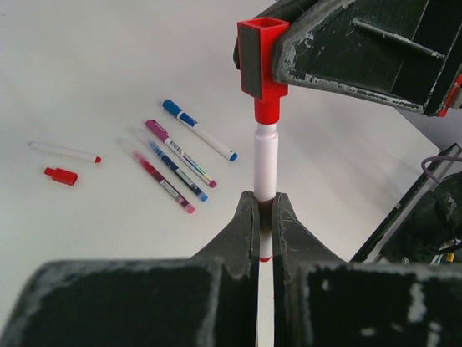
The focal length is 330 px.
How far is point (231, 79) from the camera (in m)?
0.607
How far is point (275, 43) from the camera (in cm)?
9.7
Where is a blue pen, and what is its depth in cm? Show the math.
Pixel: (139, 134)
Endpoints: (135, 129), (206, 200)
Size in the image = sqrt((206 - 135)**2 + (200 - 129)**2) = 100 px
Physical size ~ 14.9 cm
Distance = focal length * physical size / size in the image = 330 * 14.9 / 100 = 49.2 cm
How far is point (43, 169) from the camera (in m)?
0.392
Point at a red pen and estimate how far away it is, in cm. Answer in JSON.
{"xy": [134, 153], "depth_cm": 44.8}
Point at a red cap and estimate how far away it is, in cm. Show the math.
Pixel: (60, 176)
Endpoints: (44, 170), (76, 180)
Size in the image = sqrt((76 - 44)**2 + (180 - 170)**2) = 34 px
Physical size ~ 3.8 cm
Distance = focal length * physical size / size in the image = 330 * 3.8 / 34 = 36.9 cm
